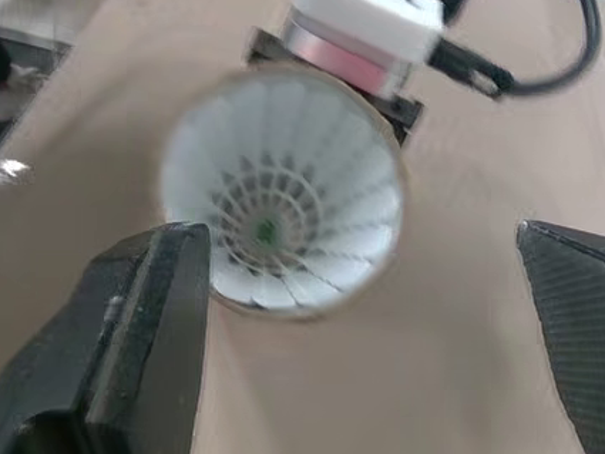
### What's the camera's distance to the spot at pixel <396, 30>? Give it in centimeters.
The distance between the lens and the spot at pixel <396, 30> is 18.2 cm.

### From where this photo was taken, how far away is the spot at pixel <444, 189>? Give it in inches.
Measured from the camera, the spot at pixel <444, 189> is 13.0 in away.

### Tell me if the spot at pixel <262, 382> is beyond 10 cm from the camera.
Yes.

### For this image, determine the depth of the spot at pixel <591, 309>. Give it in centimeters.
The distance between the lens and the spot at pixel <591, 309> is 7.8 cm.

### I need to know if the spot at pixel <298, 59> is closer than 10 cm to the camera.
No.

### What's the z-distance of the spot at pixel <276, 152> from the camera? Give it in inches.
The spot at pixel <276, 152> is at a depth of 7.3 in.

